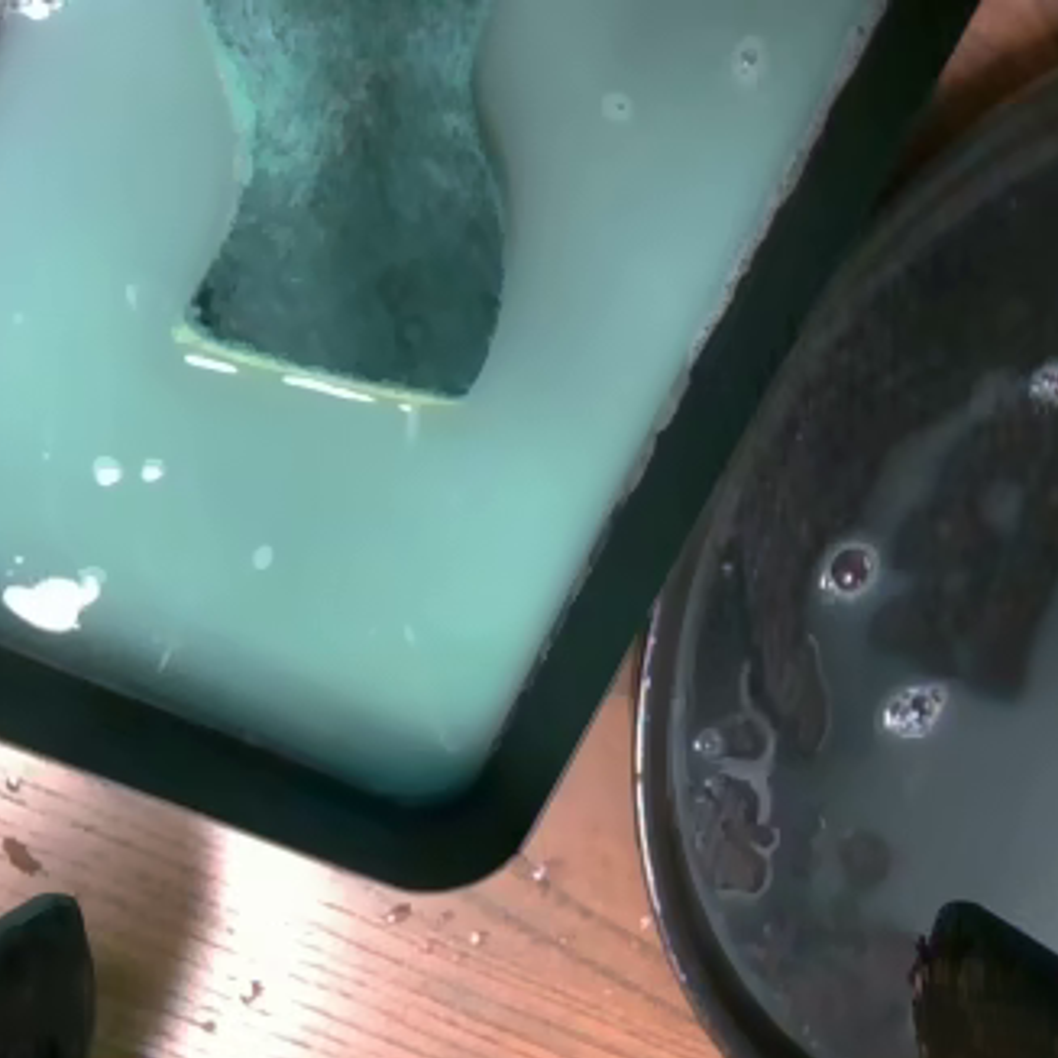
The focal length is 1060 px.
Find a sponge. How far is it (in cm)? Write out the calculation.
Pixel: (354, 195)
Endpoints: (247, 186), (502, 200)
Span in pixels = √((502 − 247)² + (200 − 186)²) = 255 px
Actual span ≈ 5.6 cm
Depth = focal length × actual span / span in pixels = 1060 × 5.6 / 255 = 23.3 cm
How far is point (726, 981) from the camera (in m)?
0.31
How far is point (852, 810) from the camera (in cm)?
30.5
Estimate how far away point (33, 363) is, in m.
0.24
